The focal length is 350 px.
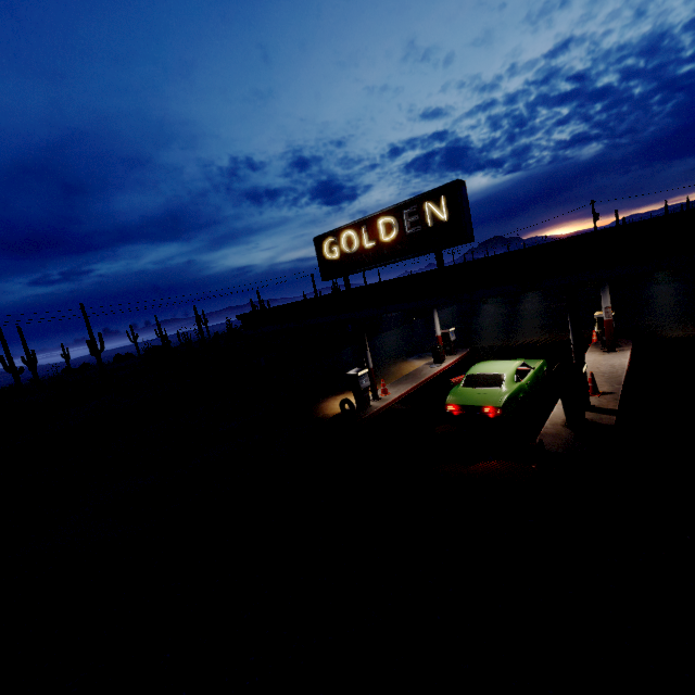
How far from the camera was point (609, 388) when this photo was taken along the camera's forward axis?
424 inches

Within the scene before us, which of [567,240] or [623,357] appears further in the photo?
[623,357]

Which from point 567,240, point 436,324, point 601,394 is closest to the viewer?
point 567,240

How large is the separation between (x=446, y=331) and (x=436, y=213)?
10.8 metres

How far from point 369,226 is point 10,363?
57.2 m

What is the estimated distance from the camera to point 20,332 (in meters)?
55.8

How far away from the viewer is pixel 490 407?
960cm

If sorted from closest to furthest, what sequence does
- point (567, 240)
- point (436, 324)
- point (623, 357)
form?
point (567, 240) → point (623, 357) → point (436, 324)

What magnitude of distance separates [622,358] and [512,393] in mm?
6725

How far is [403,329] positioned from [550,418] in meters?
23.7

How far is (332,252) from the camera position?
11.9 metres

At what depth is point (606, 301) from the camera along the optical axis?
1384 cm

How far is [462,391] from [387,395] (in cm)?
450

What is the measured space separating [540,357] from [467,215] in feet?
33.5

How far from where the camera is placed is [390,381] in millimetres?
17562

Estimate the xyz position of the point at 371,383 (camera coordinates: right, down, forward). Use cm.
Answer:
(101, 150, 1434)

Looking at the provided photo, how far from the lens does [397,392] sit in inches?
587

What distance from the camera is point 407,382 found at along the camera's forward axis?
1606cm

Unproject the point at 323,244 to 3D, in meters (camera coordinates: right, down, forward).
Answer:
(-0.85, -3.56, 12.05)

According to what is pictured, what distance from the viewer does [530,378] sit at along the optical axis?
1105 centimetres

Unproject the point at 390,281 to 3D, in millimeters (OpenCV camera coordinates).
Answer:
(1007, -1542, 8156)

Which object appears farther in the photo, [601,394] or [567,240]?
[601,394]
